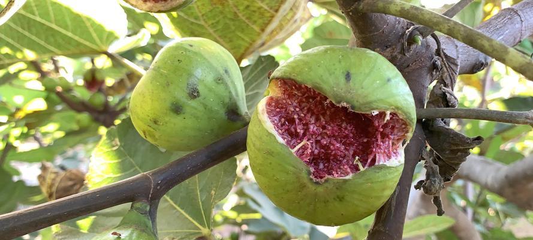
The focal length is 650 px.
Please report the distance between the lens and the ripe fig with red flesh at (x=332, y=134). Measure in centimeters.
Estimated at 20.1 cm.
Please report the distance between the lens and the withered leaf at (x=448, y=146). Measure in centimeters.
Estimated at 21.1 cm.
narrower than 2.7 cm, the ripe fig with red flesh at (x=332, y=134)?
no
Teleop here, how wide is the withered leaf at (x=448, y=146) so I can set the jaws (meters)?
That'd be about 0.017 m.
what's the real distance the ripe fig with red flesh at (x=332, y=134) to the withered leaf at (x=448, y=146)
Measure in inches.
1.6 in
